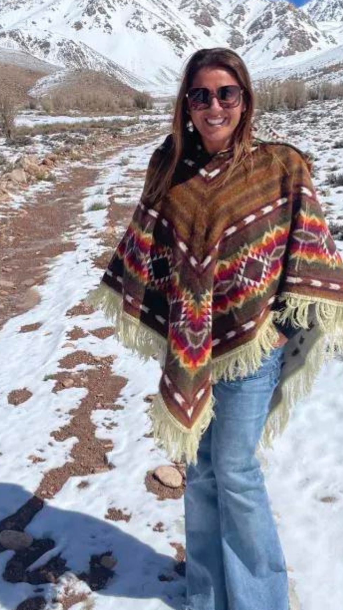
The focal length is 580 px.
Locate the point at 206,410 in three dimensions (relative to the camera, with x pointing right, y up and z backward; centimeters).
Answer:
(13, -37, -209)

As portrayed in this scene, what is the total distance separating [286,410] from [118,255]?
0.90 metres

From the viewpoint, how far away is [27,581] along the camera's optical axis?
2.93 metres

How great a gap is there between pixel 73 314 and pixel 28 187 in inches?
308

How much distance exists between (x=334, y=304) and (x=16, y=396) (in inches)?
127

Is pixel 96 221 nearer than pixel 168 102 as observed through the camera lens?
Yes

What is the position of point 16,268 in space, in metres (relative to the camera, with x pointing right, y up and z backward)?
(-2.06, 0.49, -7.76)

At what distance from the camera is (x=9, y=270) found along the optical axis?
7651 mm

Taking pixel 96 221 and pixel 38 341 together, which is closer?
pixel 38 341

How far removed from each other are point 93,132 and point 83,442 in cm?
2286

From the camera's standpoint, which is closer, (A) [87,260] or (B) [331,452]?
(B) [331,452]

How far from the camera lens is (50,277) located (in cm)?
734

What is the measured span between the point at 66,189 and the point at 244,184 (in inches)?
464

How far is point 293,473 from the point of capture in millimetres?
3360

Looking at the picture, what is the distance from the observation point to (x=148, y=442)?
153 inches

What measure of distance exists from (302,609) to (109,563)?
964mm

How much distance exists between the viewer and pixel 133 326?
7.42 ft

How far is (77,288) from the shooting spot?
22.0 feet

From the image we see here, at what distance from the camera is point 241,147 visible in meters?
1.90

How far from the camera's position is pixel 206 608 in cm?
245

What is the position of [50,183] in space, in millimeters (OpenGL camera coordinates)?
(-2903, 2928, -13858)

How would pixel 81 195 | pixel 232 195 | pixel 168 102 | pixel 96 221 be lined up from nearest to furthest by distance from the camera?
pixel 232 195 → pixel 96 221 → pixel 81 195 → pixel 168 102

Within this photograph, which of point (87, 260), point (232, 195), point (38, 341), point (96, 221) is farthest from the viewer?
point (96, 221)
